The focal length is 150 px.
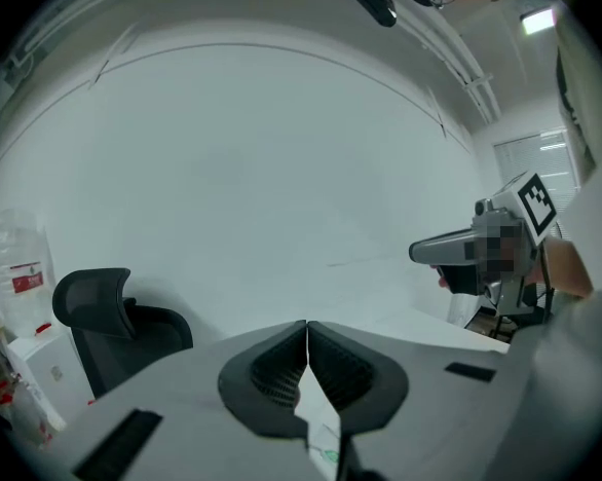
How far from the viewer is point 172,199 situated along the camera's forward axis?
1.349 feet

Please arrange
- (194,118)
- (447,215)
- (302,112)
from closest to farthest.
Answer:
1. (194,118)
2. (302,112)
3. (447,215)

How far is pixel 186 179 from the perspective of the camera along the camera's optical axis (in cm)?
42.3

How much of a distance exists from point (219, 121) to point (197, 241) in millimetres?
427

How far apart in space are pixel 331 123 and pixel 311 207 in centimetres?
39.0

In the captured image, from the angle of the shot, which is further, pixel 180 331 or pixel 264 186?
pixel 264 186

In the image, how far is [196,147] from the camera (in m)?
0.425

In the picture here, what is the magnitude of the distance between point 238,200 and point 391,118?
3.114 feet

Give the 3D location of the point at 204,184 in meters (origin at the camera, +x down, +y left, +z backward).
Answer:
(-0.181, 0.310, -0.442)

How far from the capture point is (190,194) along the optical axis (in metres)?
0.429

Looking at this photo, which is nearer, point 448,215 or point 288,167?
point 288,167

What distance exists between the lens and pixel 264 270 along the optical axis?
502mm

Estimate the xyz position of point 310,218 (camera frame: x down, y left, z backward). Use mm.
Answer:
(-79, -34, -545)

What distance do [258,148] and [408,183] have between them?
75.4cm

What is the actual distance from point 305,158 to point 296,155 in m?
0.036

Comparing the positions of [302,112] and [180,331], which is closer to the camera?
[180,331]

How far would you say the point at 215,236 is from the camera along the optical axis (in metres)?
0.456

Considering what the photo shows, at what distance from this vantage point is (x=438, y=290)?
80.8 cm

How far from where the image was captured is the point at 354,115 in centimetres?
60.1

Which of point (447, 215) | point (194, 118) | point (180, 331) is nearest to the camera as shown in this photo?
point (180, 331)

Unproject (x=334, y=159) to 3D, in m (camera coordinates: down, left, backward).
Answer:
(-0.322, -0.131, -0.569)

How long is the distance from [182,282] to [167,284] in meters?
0.054

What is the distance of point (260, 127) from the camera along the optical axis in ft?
1.588
